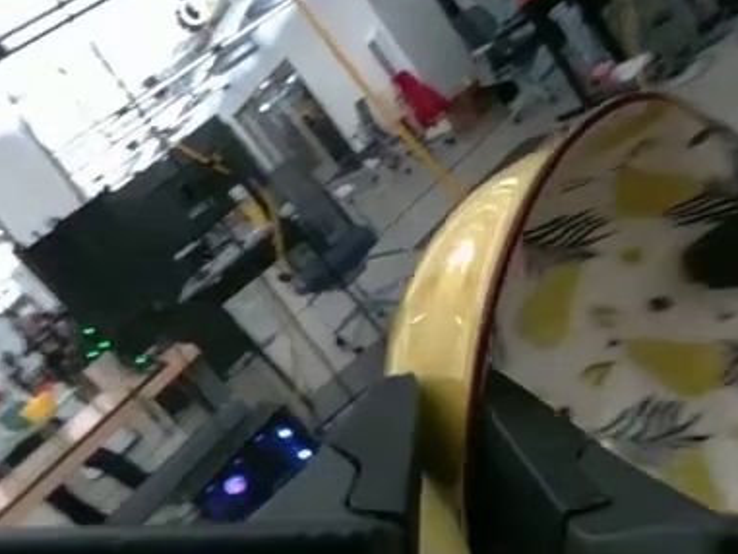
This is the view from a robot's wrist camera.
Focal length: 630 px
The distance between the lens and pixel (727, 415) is 16 cm.
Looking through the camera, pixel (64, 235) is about 265 cm away.
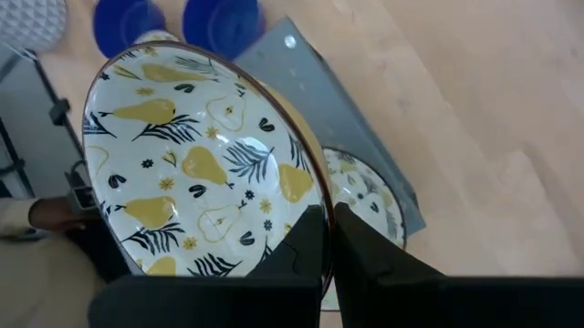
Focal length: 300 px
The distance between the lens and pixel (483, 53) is 31 cm.
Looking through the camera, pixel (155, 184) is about 15 cm away.
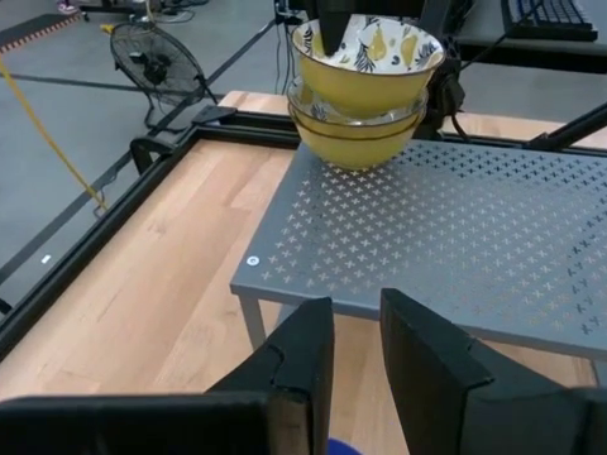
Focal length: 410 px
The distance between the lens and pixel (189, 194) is 59 cm.
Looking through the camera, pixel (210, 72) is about 299 cm away.
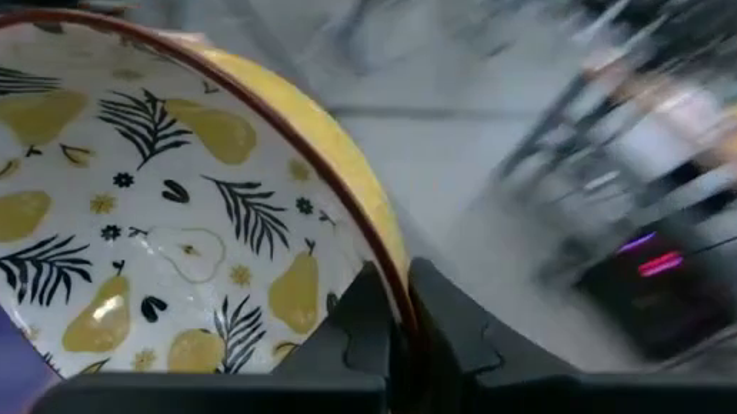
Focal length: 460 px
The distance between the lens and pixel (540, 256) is 241 cm.
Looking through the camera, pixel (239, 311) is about 14 cm away.
